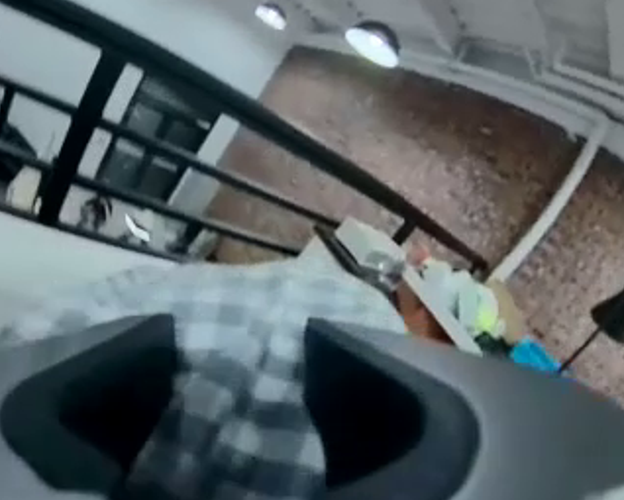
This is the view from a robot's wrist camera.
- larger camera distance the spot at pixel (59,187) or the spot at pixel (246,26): the spot at pixel (246,26)
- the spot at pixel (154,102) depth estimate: 5.00 m
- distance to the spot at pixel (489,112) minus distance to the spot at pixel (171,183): -3.86 m
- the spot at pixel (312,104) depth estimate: 4.70 m
